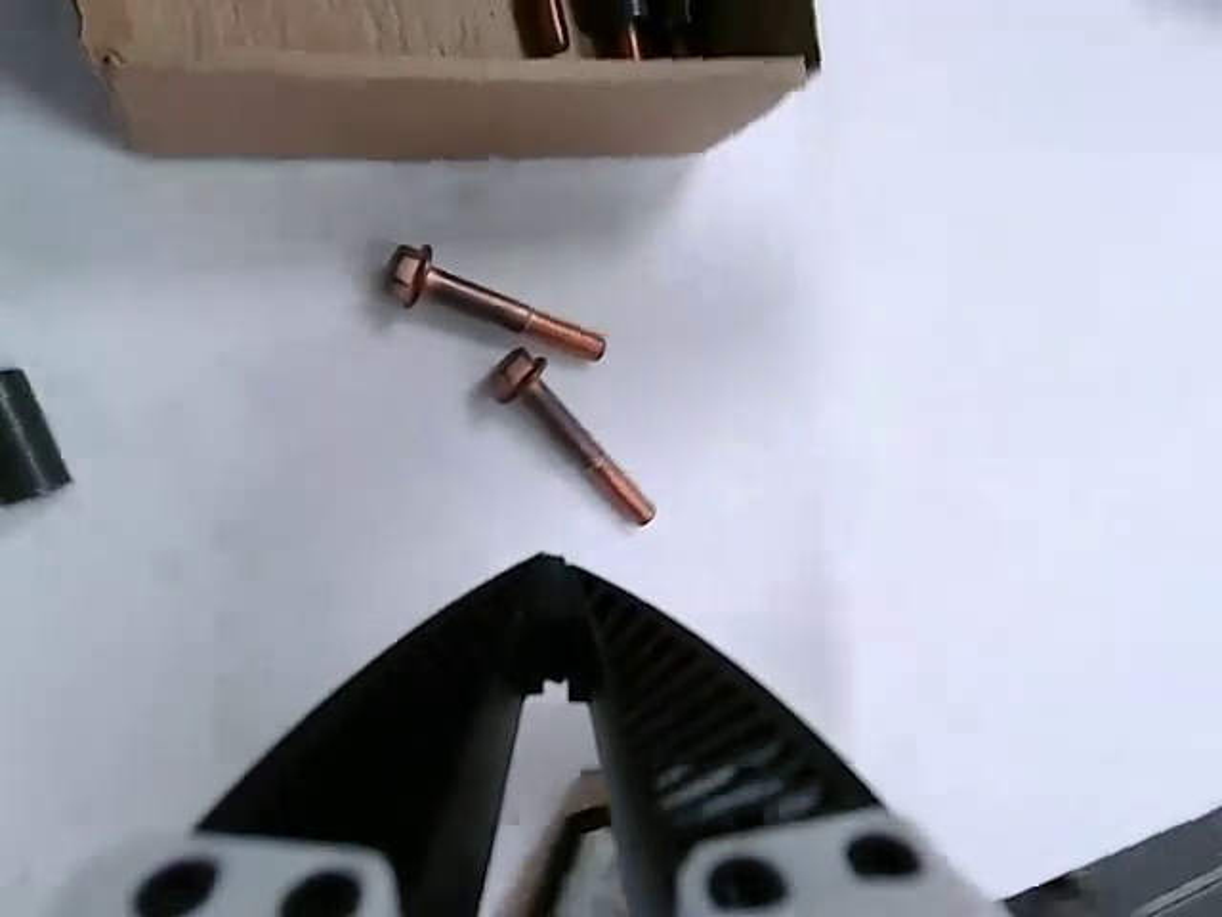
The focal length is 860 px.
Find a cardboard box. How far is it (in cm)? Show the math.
Position in the image: (438, 102)
Edges: (105, 80), (802, 80)
Size in pixels = 802 - 105 = 697 px
Actual size: about 18.2 cm
Depth = focal length * actual size / size in pixels = 860 * 18.2 / 697 = 22.5 cm
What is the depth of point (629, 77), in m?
0.236
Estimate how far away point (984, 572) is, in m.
0.358
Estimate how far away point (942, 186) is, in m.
0.359
